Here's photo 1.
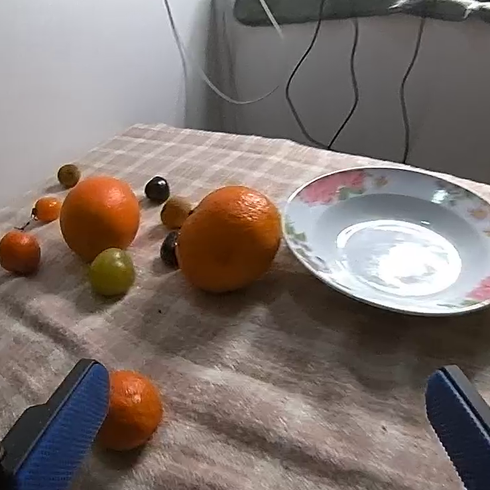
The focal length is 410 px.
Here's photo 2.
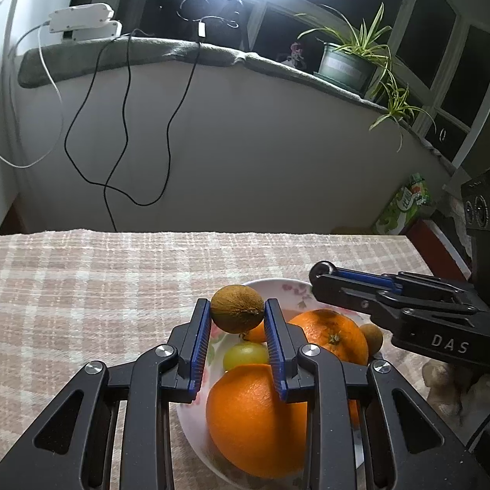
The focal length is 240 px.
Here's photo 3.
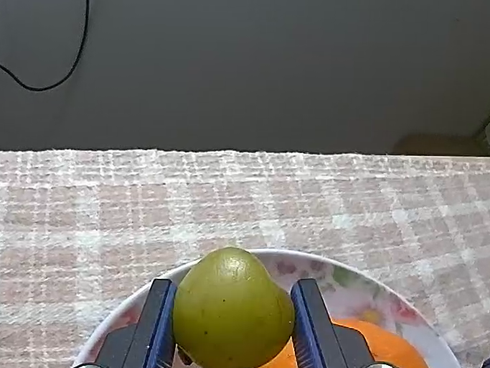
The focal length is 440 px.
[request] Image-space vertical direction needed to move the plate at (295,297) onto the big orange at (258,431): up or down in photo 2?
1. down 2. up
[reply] 1
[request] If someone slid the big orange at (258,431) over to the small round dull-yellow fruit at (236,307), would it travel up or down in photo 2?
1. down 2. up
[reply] 2
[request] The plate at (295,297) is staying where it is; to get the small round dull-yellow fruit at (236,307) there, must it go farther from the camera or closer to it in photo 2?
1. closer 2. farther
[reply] 2
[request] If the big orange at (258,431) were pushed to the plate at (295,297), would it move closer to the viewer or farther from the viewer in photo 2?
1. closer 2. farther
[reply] 2
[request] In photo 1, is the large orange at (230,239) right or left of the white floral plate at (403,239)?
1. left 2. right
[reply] 1
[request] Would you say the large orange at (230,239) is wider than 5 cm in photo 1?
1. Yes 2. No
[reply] 1
